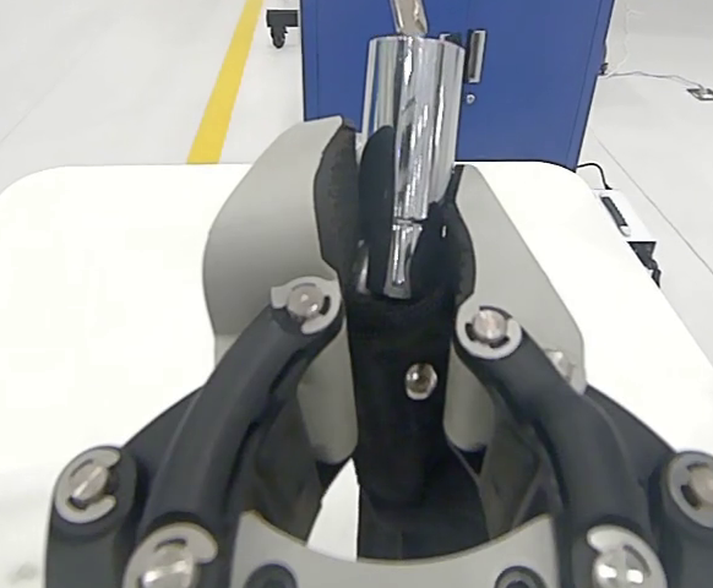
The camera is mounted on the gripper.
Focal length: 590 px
Query: What depth would a depth sensor at the camera report for the lock at (414, 137)?
Options: 70mm | 172mm | 109mm
Result: 109mm
Query: What's the distance to pixel (657, 123) from the camera position?
Options: 3919mm | 1155mm | 7217mm | 2128mm
Result: 2128mm
Query: Which object has the greater depth, pixel (409, 359) or pixel (233, 132)?
Options: pixel (409, 359) | pixel (233, 132)
Result: pixel (233, 132)
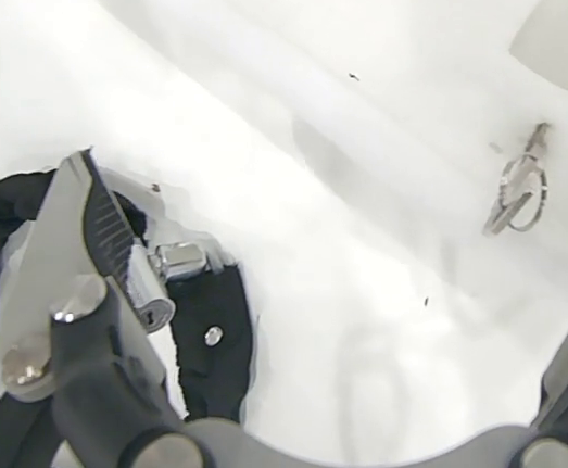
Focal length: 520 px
Query: What depth would a depth sensor at the camera report for the cylinder at (152, 305)?
Options: 1928mm | 929mm | 216mm | 448mm
Result: 216mm
Query: What's the distance to pixel (381, 146) from the camera position?
Options: 241mm | 167mm
Result: 167mm
Query: Which object has the greater depth, pixel (337, 37) or pixel (159, 407)?
Options: pixel (159, 407) | pixel (337, 37)
Result: pixel (337, 37)
